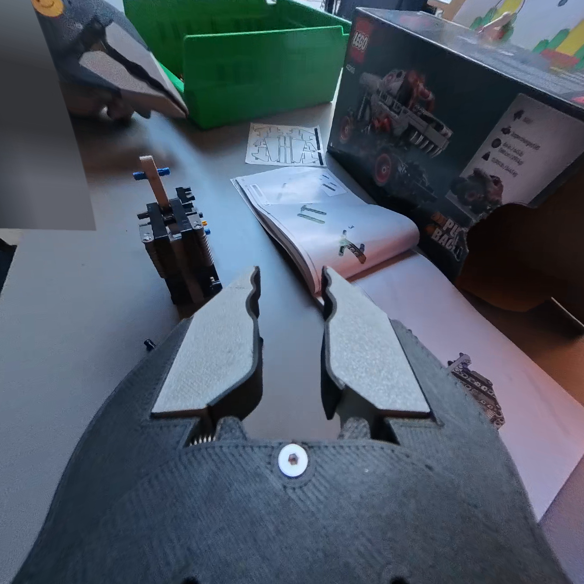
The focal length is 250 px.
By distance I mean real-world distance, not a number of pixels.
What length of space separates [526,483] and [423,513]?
18.6cm

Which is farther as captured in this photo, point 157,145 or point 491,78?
point 157,145

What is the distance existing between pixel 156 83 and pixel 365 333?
1.183 ft

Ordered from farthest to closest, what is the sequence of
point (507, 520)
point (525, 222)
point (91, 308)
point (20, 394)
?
1. point (525, 222)
2. point (91, 308)
3. point (20, 394)
4. point (507, 520)

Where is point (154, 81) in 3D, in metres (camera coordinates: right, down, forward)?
(-0.154, -0.236, 0.275)

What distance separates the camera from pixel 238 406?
0.069 m

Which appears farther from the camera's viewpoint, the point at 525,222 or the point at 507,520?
the point at 525,222

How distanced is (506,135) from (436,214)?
7.5 centimetres

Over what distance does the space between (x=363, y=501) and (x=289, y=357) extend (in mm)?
145

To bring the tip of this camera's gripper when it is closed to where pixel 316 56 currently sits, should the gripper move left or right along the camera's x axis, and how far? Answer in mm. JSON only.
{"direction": "right", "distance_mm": 37}

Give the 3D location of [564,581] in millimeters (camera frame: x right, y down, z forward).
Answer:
(44, 47, 39)

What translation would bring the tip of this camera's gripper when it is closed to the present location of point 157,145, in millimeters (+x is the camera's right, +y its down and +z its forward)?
(-183, -186, 181)

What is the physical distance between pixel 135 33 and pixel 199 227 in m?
0.281

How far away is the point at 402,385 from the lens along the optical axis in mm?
70

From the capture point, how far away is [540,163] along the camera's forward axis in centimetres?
15.9

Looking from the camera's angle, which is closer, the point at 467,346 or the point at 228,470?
the point at 228,470

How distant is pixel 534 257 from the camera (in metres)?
0.235

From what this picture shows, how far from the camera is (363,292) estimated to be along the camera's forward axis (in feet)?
0.726

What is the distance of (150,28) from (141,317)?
0.488 metres

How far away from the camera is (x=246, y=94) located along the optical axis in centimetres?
35.9

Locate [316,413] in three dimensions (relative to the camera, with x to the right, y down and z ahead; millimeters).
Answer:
(17, 83, 168)

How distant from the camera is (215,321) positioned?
9.2 cm

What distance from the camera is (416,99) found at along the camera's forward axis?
8.61 inches

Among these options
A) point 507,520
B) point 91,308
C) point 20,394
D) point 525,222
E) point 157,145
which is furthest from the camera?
point 157,145

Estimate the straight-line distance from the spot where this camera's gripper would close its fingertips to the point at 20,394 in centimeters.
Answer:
19.4

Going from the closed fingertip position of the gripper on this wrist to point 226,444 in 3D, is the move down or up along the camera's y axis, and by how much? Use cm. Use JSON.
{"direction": "down", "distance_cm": 4.7}

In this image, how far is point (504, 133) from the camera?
6.74 inches
